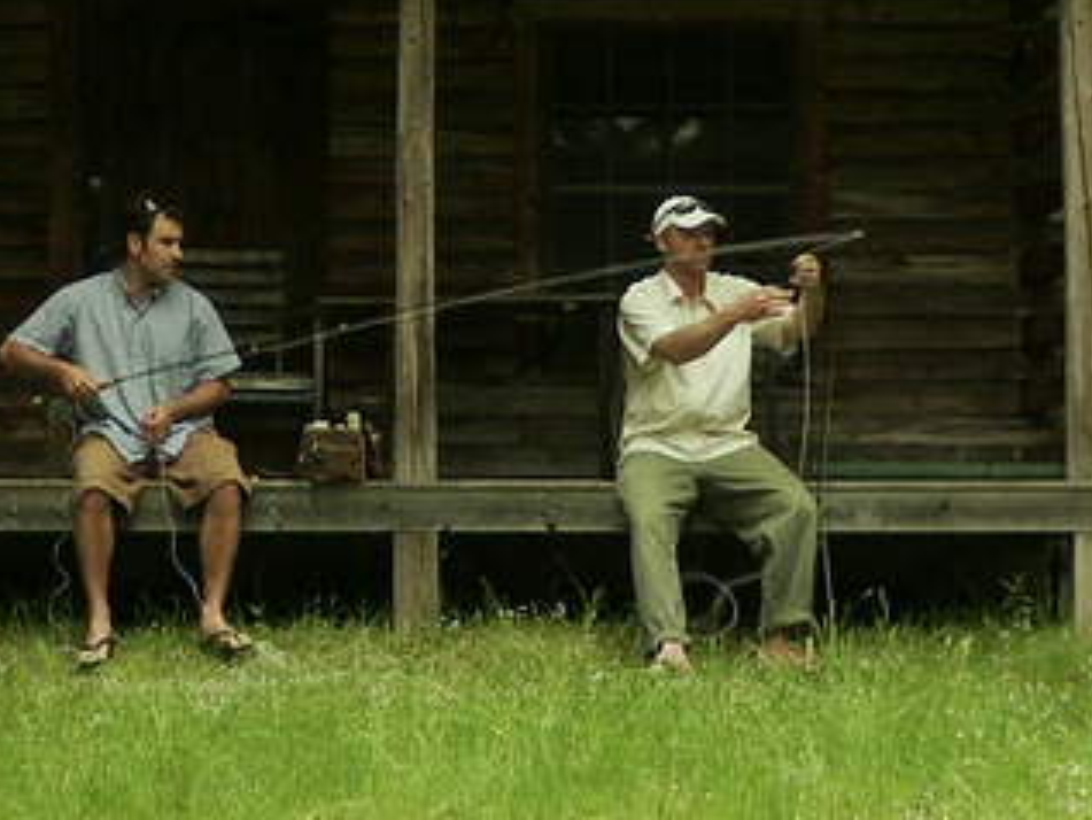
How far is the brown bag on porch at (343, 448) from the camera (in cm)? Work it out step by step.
Edge pixels: (298, 453), (379, 453)
Real size ≈ 33.3 cm
Size in the image = 379 − 298 = 81 px
Focal length ≈ 2870 px
Distance = focal length × real size ÷ size in the image = 2870 × 33.3 ÷ 81 = 1179.9 cm
